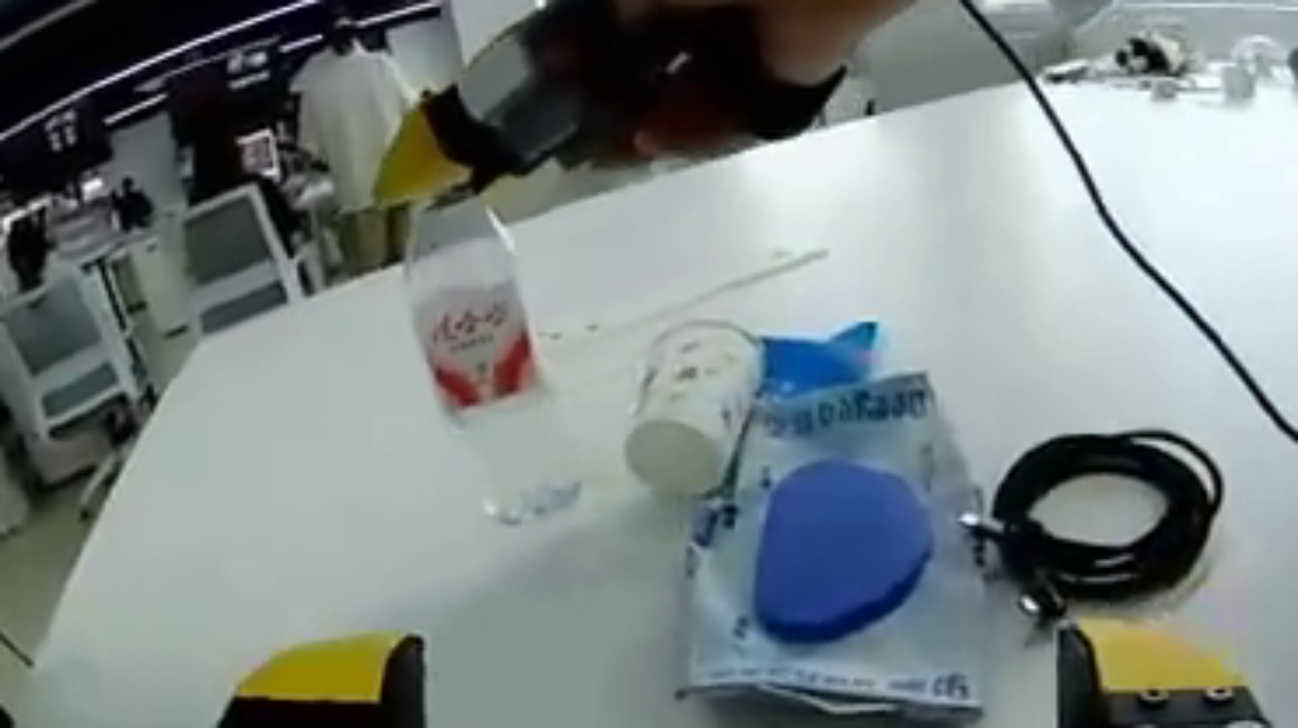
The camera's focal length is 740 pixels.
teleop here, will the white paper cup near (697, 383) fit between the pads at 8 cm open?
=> yep
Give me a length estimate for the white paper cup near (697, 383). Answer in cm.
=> 9.5 cm
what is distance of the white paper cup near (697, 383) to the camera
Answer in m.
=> 0.373 m
